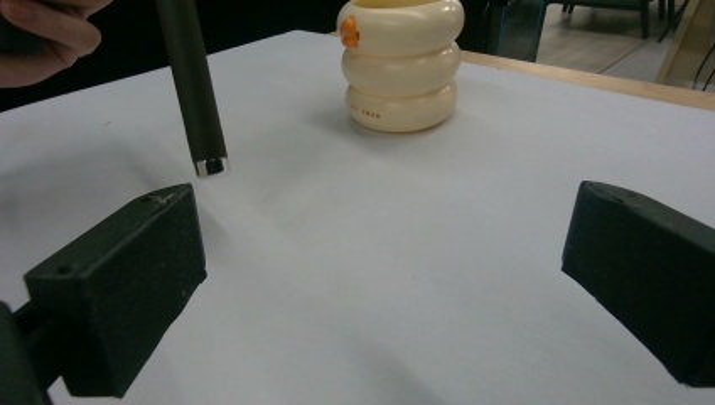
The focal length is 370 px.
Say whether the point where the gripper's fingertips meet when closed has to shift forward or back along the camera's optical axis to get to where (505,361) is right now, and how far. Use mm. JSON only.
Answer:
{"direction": "forward", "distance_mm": 41}

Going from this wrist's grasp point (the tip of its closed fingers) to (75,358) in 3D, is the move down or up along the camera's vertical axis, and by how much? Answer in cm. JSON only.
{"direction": "down", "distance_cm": 1.8}

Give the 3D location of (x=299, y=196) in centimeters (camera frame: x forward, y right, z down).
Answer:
(26.0, -4.1, -0.4)

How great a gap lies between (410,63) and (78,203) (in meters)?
0.272

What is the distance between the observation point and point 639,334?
7.4 centimetres

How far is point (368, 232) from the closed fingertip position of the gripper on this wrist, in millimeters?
113

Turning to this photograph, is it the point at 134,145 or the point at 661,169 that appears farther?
the point at 134,145

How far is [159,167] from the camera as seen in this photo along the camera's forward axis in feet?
1.006

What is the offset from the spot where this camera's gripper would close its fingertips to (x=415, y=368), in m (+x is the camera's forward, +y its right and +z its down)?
(0.042, 0.016, 0.064)

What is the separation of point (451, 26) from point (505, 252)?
0.175 m

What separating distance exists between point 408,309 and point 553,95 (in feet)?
0.960

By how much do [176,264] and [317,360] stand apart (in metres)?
0.105

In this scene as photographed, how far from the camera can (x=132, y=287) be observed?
2.46 inches

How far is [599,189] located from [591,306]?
116 mm

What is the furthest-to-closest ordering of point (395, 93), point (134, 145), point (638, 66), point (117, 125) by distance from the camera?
point (638, 66)
point (117, 125)
point (134, 145)
point (395, 93)

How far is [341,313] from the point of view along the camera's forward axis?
0.180 metres

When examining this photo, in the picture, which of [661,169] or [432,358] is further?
[661,169]

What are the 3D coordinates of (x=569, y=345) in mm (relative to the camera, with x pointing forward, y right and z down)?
(157, 92, 62)

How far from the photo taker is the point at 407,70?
28.0 cm

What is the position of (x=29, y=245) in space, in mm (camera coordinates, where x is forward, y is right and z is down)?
(239, -215, 29)

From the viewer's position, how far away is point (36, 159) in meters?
0.335

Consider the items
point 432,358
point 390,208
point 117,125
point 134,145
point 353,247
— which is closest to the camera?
point 432,358

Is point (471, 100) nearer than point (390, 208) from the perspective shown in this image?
No

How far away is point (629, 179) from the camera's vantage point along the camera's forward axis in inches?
9.60

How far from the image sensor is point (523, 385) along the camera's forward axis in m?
0.145

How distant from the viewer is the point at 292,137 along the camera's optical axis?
332mm
